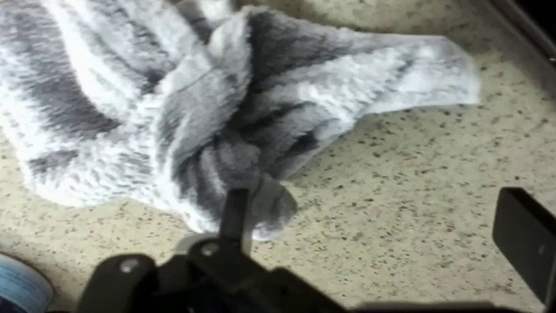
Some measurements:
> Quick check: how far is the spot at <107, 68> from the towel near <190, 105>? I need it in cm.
I'd say 5cm.
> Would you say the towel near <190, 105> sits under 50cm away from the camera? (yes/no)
Yes.
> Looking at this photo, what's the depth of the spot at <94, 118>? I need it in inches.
Approximately 10in.
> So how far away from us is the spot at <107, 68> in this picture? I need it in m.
Depth: 0.21m.
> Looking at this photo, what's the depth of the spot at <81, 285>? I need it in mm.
It's roughly 389mm from the lens.
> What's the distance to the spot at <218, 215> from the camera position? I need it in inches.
7in.
